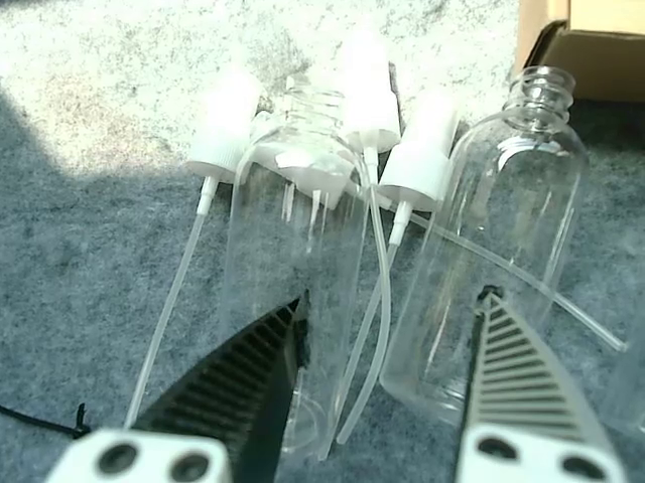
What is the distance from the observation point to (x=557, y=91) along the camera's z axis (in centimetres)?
14.7

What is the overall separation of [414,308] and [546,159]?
0.240ft

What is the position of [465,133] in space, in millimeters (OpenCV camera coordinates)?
(55, -41, 174)

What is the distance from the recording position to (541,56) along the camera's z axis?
14.5 cm

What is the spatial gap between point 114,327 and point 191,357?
0.119 ft

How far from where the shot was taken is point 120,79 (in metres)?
0.205

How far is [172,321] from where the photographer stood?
0.182 metres

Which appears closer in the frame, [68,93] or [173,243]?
[173,243]

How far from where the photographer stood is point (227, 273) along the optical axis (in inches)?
7.15

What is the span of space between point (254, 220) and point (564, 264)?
0.116 metres

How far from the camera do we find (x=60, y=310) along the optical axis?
192 mm

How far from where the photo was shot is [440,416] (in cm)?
16.0

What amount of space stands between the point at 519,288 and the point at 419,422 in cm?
5.9

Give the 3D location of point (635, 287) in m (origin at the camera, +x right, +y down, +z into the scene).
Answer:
(0.108, 0.016, 0.156)

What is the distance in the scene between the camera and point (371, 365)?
0.167 m

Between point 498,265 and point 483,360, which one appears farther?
point 498,265

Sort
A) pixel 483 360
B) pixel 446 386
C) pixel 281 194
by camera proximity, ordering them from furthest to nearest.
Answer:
pixel 281 194
pixel 446 386
pixel 483 360
